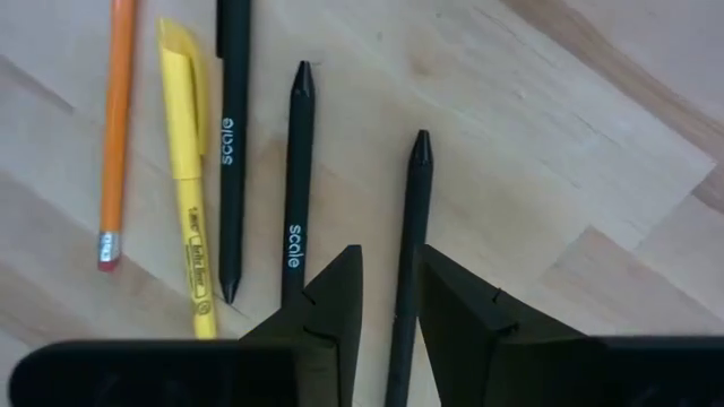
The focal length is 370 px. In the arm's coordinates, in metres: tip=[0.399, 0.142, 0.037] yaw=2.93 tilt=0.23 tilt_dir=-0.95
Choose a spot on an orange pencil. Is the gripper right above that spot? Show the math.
Orange pencil: pixel (115, 124)
Where the gripper would land: (401, 229)
Error right in the image ≈ -0.121 m
Error up in the image ≈ 0.040 m
Image right, in the arm's axes = (cos(yaw), sin(yaw)) = (cos(2.93), sin(2.93)) = (-0.978, 0.210)
Image up, in the arm's axes = (-sin(yaw), cos(yaw)) = (-0.210, -0.978)
Move = error right * image right + error up * image up = -0.121 * (-0.978, 0.210) + 0.040 * (-0.210, -0.978) = (0.110, -0.065) m
Target = tip + move = (0.399, 0.142) + (0.110, -0.065) = (0.509, 0.077) m
Length of the move = sqrt(0.110^2 + (-0.065)^2) = 0.128 m
Lined up (within 0.02 m)? 0.128 >= 0.02, so no
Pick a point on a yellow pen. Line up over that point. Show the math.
Yellow pen: pixel (188, 249)
Where the gripper would land: (401, 229)
Error right in the image ≈ -0.090 m
Error up in the image ≈ -0.011 m
Image right, in the arm's axes = (cos(yaw), sin(yaw)) = (cos(2.93), sin(2.93)) = (-0.978, 0.210)
Image up, in the arm's axes = (-sin(yaw), cos(yaw)) = (-0.210, -0.978)
Move = error right * image right + error up * image up = -0.090 * (-0.978, 0.210) + (-0.011) * (-0.210, -0.978) = (0.090, -0.008) m
Target = tip + move = (0.399, 0.142) + (0.090, -0.008) = (0.489, 0.134) m
Length of the move = sqrt(0.090^2 + (-0.008)^2) = 0.090 m
Lined up to begin with (within 0.02 m)? 0.090 >= 0.02, so no
